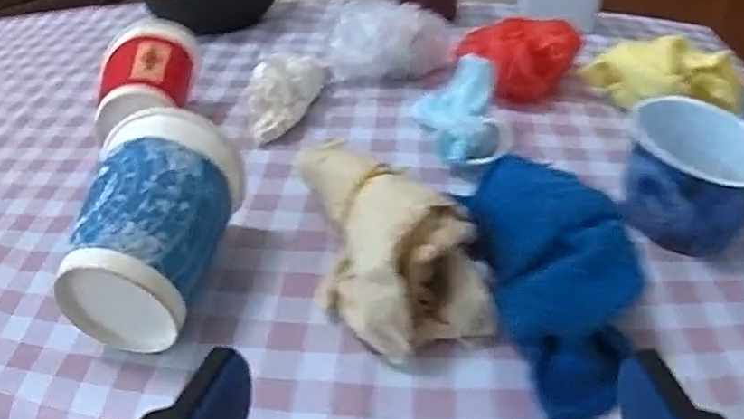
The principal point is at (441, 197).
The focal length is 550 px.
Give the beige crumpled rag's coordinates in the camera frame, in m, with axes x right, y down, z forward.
(-0.010, 0.017, 0.191)

